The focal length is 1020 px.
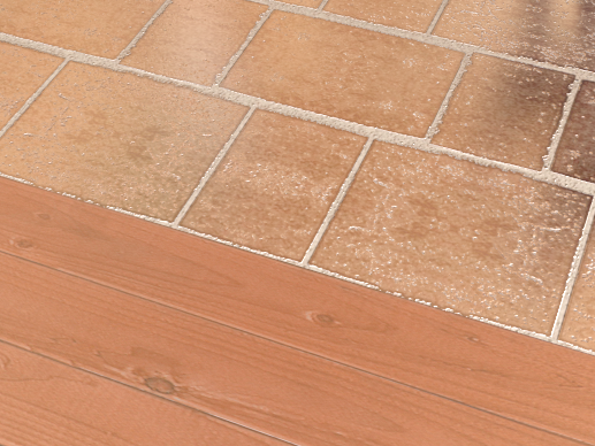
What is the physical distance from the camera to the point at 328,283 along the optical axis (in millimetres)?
2065

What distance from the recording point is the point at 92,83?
2.52 metres

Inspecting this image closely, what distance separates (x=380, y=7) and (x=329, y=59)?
0.25m

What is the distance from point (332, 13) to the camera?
267 centimetres

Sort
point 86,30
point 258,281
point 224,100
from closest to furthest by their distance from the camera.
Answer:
point 258,281, point 224,100, point 86,30

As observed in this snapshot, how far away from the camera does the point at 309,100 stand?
244cm

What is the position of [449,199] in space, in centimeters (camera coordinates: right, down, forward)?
(33, -5, 221)

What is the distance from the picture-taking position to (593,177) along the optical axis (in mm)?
2237

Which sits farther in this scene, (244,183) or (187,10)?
(187,10)

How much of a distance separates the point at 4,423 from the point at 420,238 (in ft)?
2.94

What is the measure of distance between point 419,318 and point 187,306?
46cm

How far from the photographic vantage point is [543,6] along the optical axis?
8.73ft

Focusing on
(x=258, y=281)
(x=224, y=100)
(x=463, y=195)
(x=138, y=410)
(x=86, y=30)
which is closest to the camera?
(x=138, y=410)

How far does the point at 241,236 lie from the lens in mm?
2161

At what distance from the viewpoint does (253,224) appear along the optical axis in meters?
2.18

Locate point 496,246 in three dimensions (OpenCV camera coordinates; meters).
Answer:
(0.41, 0.05, 2.11)

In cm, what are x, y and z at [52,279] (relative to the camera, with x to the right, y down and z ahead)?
(-50, 12, 210)

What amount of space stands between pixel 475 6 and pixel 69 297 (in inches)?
52.1

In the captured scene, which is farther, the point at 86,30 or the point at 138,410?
the point at 86,30

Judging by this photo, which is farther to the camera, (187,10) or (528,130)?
(187,10)

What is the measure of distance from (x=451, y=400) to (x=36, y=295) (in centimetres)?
85

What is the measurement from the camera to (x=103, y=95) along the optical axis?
2.48 m

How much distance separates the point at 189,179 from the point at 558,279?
0.83 meters
